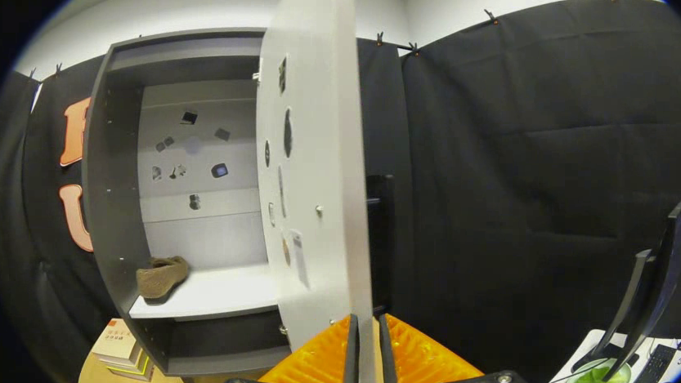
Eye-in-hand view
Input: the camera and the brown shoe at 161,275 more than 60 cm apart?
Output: No.
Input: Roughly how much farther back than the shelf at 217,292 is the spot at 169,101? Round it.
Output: 14 cm.
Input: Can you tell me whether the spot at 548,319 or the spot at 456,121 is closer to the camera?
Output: The spot at 548,319.
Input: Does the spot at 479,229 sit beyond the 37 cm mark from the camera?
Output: Yes.
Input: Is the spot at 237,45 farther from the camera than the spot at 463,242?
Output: No.
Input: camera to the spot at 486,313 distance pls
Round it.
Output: 84 cm.
